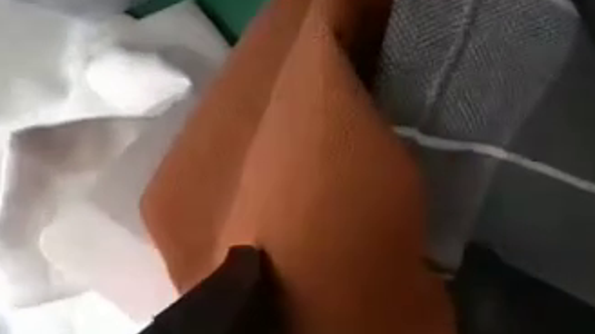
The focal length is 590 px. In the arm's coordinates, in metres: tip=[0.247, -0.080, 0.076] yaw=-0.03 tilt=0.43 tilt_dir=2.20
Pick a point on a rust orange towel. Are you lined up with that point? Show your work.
Rust orange towel: pixel (345, 206)
Spot straight below the gripper: (359, 277)
Gap right in the picture ≈ 0.001 m
Gap up in the picture ≈ 0.014 m
Picture right, in the arm's axes = (cos(yaw), sin(yaw)) = (cos(-0.03), sin(-0.03)) = (1.000, -0.030)
Picture up, in the arm's axes = (-sin(yaw), cos(yaw)) = (0.030, 1.000)
Move = gap right * picture right + gap up * picture up = 0.001 * (1.000, -0.030) + 0.014 * (0.030, 1.000) = (0.001, 0.014) m
Target = tip + move = (0.247, -0.080) + (0.001, 0.014) = (0.248, -0.066) m
Length of the move = sqrt(0.001^2 + 0.014^2) = 0.014 m
Lined up (within 0.02 m)? 0.014 < 0.02, so yes
